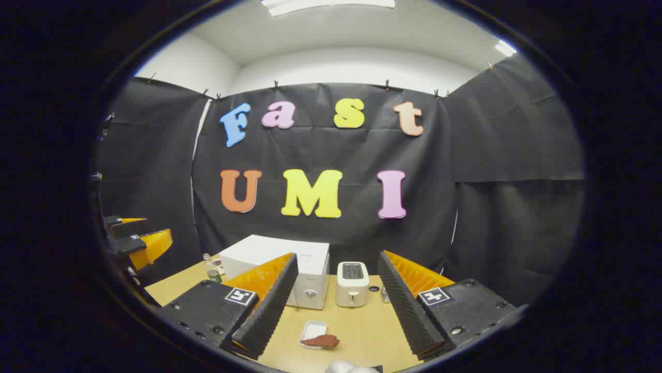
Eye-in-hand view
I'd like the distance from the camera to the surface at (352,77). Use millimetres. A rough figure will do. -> 982 millimetres
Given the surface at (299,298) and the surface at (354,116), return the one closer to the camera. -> the surface at (299,298)
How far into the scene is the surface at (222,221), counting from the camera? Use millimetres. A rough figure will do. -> 950 millimetres
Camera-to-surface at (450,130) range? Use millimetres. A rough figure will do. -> 870 millimetres
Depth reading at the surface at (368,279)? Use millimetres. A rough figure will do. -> 544 millimetres
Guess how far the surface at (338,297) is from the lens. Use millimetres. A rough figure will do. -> 513 millimetres
